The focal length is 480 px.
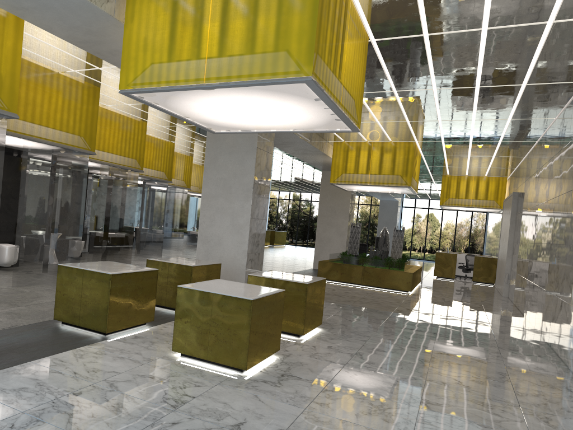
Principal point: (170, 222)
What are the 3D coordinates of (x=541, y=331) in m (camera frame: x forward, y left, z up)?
(12.33, -9.58, -2.82)

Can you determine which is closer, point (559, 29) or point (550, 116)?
point (559, 29)

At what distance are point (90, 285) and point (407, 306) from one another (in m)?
11.4

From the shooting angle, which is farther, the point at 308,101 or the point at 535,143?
the point at 535,143

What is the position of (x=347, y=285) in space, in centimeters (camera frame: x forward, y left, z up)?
(1955, -722, -260)

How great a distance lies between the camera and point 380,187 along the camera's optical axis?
19.6 m

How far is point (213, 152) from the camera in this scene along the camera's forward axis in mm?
14127

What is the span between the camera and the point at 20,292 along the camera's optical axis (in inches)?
466

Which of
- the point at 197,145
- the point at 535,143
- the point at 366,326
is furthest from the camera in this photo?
the point at 197,145

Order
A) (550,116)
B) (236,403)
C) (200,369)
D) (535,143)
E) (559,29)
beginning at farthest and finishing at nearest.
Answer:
(535,143) > (550,116) > (559,29) > (200,369) > (236,403)

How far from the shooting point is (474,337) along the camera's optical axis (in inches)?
447

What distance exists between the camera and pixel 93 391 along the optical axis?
594cm

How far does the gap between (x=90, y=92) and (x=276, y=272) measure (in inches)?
301

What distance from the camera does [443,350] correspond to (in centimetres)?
977

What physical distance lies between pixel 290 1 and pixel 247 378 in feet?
17.1

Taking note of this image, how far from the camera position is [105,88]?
1449 cm

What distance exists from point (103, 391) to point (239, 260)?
8.18 metres

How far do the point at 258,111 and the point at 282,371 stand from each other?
426cm

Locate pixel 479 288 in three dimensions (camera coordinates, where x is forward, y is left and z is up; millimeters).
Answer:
(23426, -15163, -3253)

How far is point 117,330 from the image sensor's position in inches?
339

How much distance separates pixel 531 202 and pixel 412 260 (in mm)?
6328

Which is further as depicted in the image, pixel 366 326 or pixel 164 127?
pixel 164 127

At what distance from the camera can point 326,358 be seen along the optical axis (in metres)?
8.42
